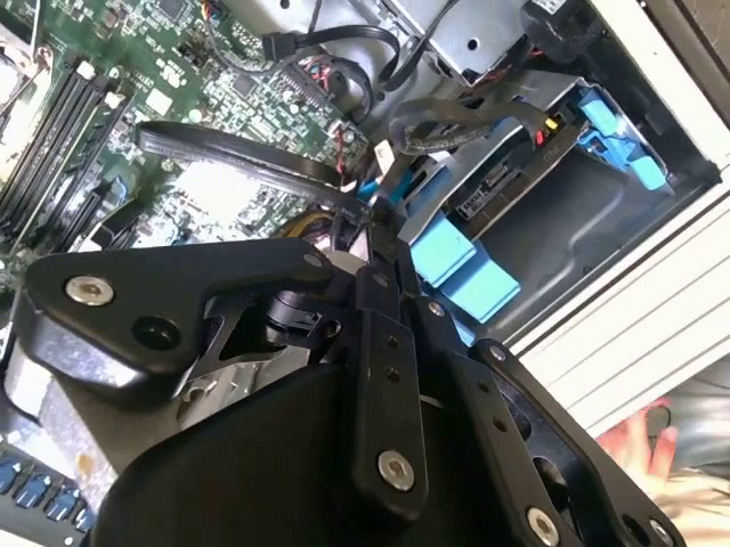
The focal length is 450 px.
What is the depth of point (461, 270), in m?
0.213
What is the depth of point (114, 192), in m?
0.317
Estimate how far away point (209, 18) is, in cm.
27.2
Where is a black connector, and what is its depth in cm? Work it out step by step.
Location: (280, 46)
Opposite edges: (264, 48), (297, 43)
Span in the image = sqrt((297 - 264)^2 + (48 - 43)^2) = 33 px
Real span ≈ 1.9 cm
Distance = focal length * real span / span in the image = 450 * 1.9 / 33 = 25.9 cm
